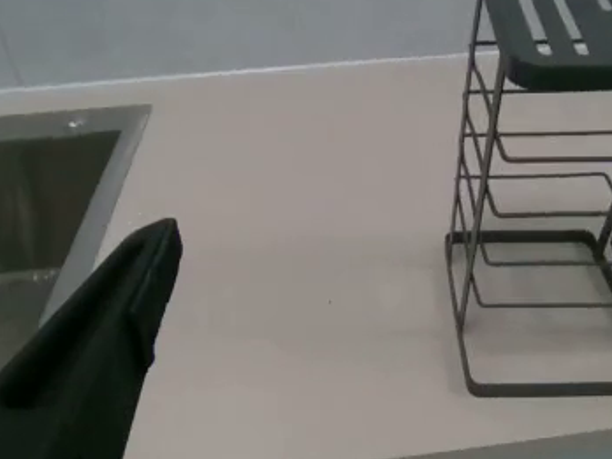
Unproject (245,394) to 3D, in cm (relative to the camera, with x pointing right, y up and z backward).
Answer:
(-3.6, -9.9, -34.2)

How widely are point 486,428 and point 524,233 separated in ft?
0.578

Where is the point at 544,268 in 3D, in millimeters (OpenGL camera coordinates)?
(174, -28, -405)

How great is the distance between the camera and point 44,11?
0.702 metres

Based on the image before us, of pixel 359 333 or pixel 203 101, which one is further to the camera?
pixel 203 101

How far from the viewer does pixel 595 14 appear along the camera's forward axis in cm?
24.5

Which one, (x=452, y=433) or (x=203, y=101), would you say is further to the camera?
(x=203, y=101)

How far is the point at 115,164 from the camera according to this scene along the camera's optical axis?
0.572m

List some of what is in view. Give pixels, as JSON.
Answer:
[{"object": "rack", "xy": [598, 173]}]

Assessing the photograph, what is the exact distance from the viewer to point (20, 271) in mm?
684

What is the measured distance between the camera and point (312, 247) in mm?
449

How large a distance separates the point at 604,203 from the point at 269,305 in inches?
11.64

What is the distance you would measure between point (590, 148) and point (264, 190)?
1.045 feet

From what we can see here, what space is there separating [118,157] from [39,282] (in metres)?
0.201

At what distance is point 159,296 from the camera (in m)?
0.118

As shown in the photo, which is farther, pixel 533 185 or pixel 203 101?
pixel 203 101

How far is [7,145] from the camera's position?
0.629 meters

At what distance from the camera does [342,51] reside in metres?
0.753
